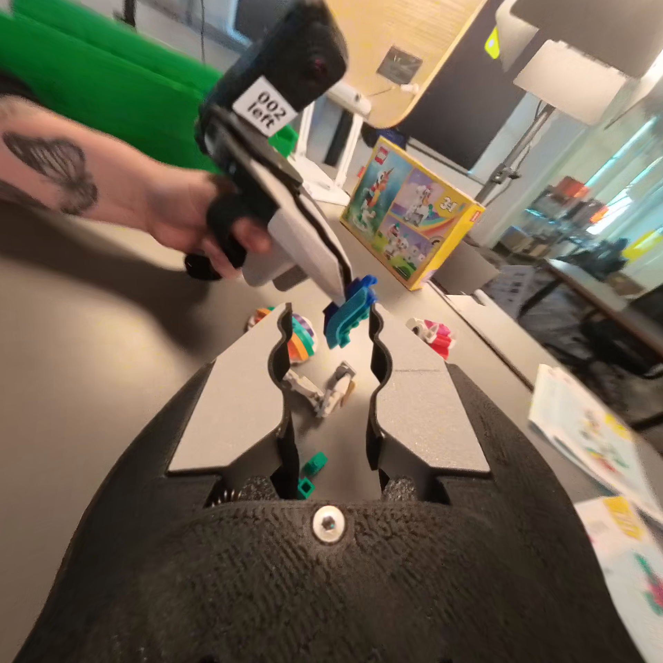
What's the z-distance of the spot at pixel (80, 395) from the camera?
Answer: 0.155 m.
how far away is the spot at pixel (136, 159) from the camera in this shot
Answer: 0.215 m.
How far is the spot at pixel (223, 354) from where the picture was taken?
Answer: 0.099 m.
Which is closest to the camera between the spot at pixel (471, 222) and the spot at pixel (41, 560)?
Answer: The spot at pixel (41, 560).
